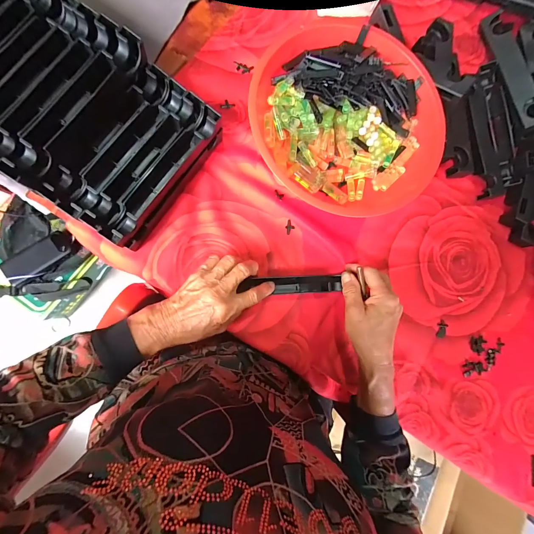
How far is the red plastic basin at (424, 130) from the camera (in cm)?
37.9
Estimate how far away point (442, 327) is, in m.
0.429
